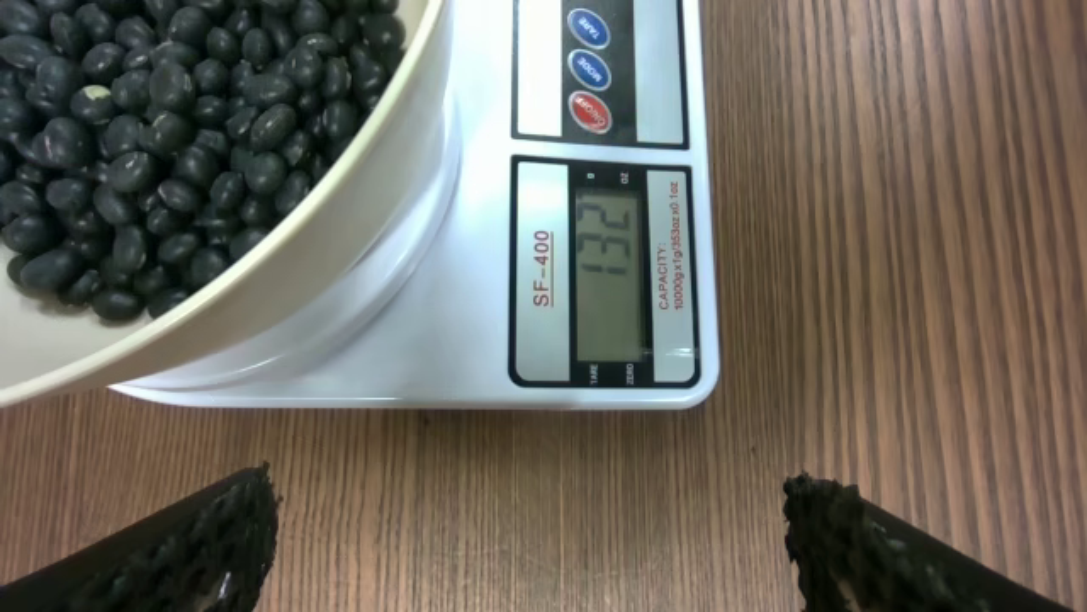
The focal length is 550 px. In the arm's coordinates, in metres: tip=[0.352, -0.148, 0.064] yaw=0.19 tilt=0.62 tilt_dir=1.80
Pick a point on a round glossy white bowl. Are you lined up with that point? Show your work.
Round glossy white bowl: at (321, 238)
Going straight down, the gripper lands at: (549, 456)
Offset right in the picture ≈ -0.032 m
Offset up in the picture ≈ 0.041 m
Picture right, in the arm's axes = (cos(yaw), sin(yaw)) = (cos(0.19), sin(0.19)) = (0.982, 0.189)
Picture up, in the arm's axes = (-sin(yaw), cos(yaw)) = (-0.189, 0.982)
Move = offset right × picture right + offset up × picture up = -0.032 × (0.982, 0.189) + 0.041 × (-0.189, 0.982) = (-0.039, 0.034) m
New position = tip + move = (0.352, -0.148) + (-0.039, 0.034) = (0.313, -0.114) m
Distance to move = √((-0.039)² + 0.034²) = 0.052 m
Lined up (within 0.02 m)? 0.052 ≥ 0.02, so no
